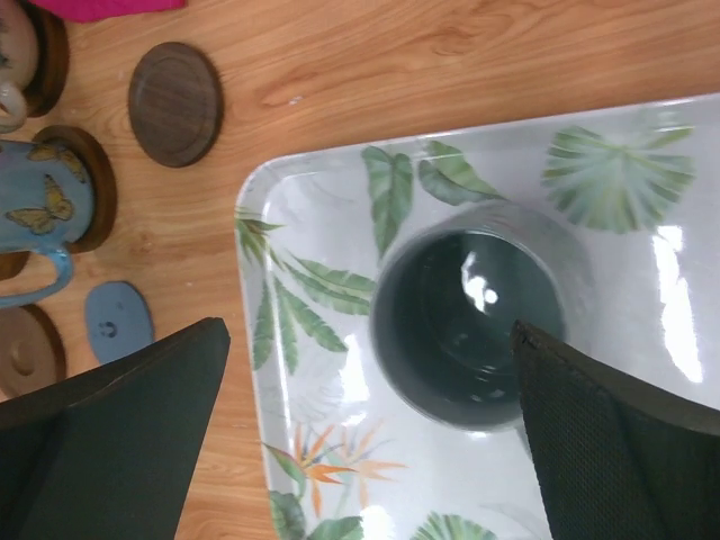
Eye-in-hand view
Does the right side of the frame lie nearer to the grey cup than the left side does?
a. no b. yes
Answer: b.
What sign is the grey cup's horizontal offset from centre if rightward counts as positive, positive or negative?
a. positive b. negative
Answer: a.
